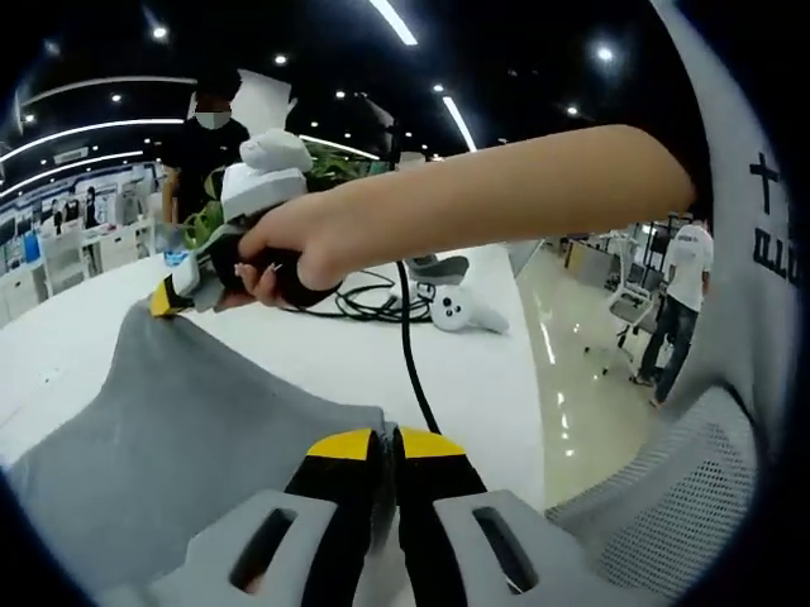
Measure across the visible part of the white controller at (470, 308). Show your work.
True size ≈ 10.9 cm
Edge pixels: (430, 307), (494, 310)
Size in the image = √((494 − 430)² + (310 − 307)²) = 64 px
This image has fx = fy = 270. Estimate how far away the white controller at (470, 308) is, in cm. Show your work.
Distance = focal length × true size ÷ size in the image = 270 × 10.9 ÷ 64 = 46.0 cm
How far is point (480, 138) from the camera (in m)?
4.500
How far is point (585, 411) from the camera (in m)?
1.356
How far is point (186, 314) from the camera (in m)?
0.369
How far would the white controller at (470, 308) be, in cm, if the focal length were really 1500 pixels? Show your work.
Distance = focal length × true size ÷ size in the image = 1500 × 10.9 ÷ 64 = 255.5 cm
